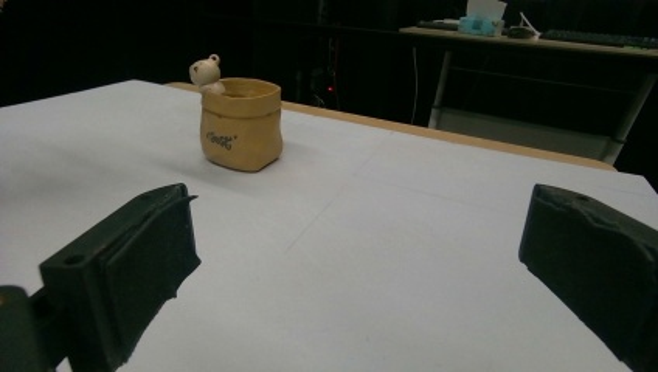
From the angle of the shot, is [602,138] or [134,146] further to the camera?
[602,138]

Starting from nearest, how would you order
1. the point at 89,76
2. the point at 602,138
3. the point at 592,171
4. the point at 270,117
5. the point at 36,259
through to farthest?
the point at 36,259 → the point at 270,117 → the point at 592,171 → the point at 89,76 → the point at 602,138

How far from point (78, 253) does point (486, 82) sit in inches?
70.04

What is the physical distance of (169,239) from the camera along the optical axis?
0.076m

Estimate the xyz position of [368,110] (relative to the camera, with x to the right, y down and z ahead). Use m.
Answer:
(0.224, -0.418, 1.876)

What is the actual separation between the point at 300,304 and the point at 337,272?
0.036m

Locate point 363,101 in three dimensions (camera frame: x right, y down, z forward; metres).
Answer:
(0.201, -0.478, 1.906)

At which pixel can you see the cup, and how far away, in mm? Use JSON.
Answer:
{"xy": [239, 124], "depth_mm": 313}

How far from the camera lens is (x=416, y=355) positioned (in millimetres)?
174

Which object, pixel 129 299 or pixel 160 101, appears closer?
pixel 129 299

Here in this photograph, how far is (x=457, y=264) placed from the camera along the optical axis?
23.6cm

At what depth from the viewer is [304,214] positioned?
0.280 metres

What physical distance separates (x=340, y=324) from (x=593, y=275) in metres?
0.139

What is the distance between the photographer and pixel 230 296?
0.661 ft

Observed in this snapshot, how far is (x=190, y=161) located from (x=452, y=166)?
28.4cm

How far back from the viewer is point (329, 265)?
229 millimetres

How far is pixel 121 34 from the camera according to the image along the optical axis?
1.248 m

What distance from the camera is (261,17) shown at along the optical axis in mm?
1451
